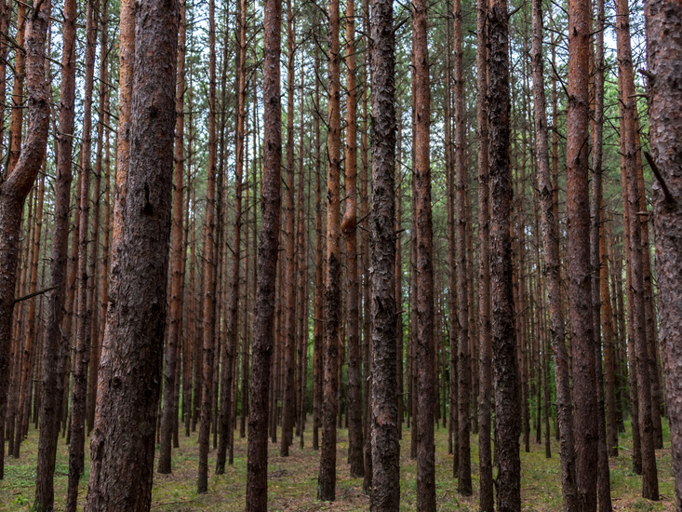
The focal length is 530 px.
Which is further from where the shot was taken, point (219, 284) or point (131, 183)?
point (219, 284)

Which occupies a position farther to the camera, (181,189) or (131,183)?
(181,189)

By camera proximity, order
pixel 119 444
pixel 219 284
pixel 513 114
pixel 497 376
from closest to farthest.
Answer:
pixel 119 444 → pixel 497 376 → pixel 513 114 → pixel 219 284

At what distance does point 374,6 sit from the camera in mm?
5244

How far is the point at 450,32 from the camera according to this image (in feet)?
44.5

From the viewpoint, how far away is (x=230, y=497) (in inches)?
364

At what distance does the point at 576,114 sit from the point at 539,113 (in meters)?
0.42

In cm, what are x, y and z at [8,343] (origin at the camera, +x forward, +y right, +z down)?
(475, -284, 75)

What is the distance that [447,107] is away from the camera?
1354 centimetres

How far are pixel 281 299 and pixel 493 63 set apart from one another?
13913 mm

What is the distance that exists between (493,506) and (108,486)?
637cm

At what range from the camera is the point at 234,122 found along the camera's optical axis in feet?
63.9

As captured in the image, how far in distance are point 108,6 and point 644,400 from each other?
1484cm

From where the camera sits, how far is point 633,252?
979 cm

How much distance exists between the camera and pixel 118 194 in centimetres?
654

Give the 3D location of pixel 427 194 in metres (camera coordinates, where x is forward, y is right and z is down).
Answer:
(7.45, 1.24, -0.88)

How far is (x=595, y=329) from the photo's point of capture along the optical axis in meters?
9.50

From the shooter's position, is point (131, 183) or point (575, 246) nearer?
point (131, 183)

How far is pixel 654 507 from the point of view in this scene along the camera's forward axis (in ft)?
25.0

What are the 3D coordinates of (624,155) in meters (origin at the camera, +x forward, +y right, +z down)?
(9.04, 5.06, -1.78)

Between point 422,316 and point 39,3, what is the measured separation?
5345 mm

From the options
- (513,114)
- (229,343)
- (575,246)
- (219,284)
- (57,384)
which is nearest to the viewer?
(575,246)

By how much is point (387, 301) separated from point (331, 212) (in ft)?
15.7
